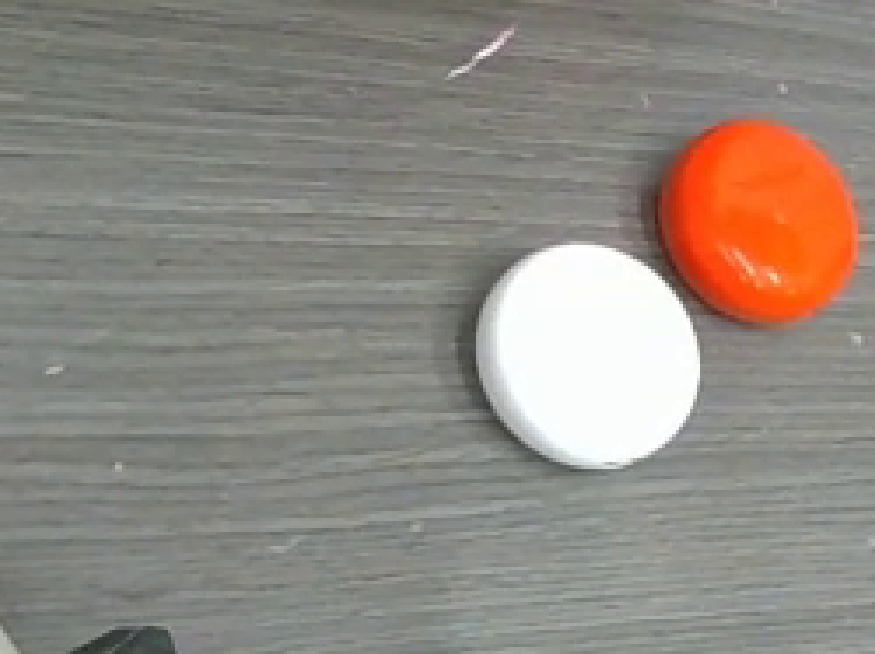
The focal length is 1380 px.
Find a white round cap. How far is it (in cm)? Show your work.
Position in the image: (586, 354)
Edge pixels: (477, 356), (698, 356)
Size in pixels = 698 - 477 = 221 px
Actual size ≈ 4.8 cm
Distance = focal length · actual size / size in pixels = 1380 · 4.8 / 221 = 30.0 cm
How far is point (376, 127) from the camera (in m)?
0.301
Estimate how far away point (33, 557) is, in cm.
24.5
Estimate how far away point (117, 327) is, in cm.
26.4
